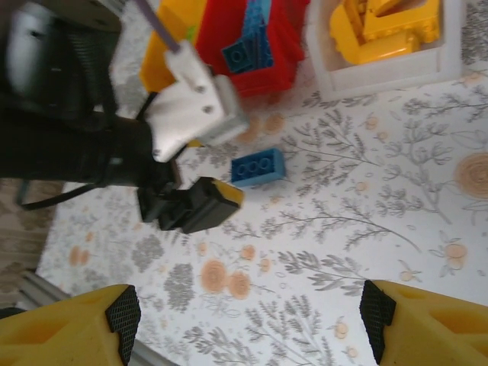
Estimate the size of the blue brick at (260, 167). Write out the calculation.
True span ≈ 6.7 cm
Opposite edges: (231, 176), (284, 161)
Apparent span = √((284 - 231)² + (176 - 161)²) = 55 px
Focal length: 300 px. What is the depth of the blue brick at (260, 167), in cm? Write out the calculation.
Distance = focal length · true span / apparent span = 300 · 6.7 / 55 = 36.5 cm
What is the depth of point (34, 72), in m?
0.154
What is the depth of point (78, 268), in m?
0.552
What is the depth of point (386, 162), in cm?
28.4
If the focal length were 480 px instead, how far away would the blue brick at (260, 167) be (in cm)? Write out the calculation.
Distance = focal length · true span / apparent span = 480 · 6.7 / 55 = 58.5 cm
